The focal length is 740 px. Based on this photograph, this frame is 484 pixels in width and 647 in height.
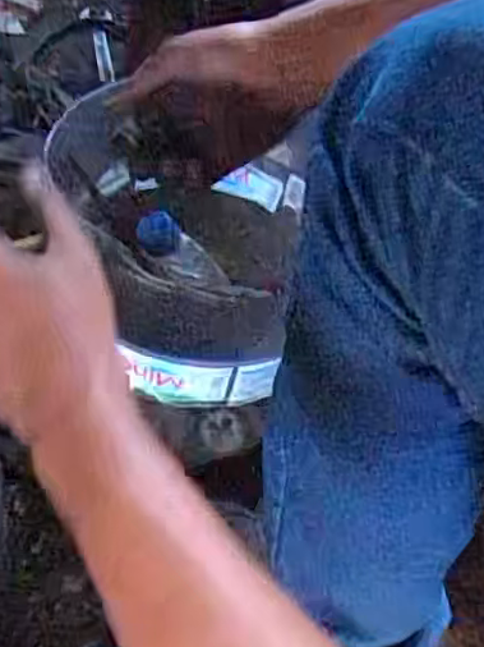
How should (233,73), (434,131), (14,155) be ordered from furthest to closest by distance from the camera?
(14,155) > (233,73) > (434,131)

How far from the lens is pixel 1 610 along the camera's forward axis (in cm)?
56.9

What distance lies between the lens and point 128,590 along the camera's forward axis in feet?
0.884

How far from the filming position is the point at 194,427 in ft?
2.037

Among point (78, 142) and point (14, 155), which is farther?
point (14, 155)

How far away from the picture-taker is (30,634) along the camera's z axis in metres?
0.571

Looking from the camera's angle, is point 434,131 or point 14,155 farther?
point 14,155

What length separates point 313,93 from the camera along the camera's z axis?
18.38 inches

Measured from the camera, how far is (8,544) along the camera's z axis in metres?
0.582

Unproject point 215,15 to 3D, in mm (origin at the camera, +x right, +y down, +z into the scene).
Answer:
(-41, -460, 1102)

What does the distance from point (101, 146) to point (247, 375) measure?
0.701 feet

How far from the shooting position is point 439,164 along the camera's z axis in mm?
291

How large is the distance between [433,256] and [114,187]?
367 millimetres

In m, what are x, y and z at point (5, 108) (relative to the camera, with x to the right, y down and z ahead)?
(-0.324, -0.295, 0.996)

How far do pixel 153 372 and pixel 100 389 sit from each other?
21.7 centimetres

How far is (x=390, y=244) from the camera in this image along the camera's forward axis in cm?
30.4

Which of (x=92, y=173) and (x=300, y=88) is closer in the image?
(x=300, y=88)

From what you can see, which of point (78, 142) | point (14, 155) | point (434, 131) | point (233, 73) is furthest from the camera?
point (14, 155)

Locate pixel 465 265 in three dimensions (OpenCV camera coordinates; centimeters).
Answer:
(9.0, -2.4, 30.7)

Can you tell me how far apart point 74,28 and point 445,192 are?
94.4 cm

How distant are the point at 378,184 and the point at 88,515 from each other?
0.170 m

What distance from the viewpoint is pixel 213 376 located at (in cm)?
53.5

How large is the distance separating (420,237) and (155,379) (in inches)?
10.83
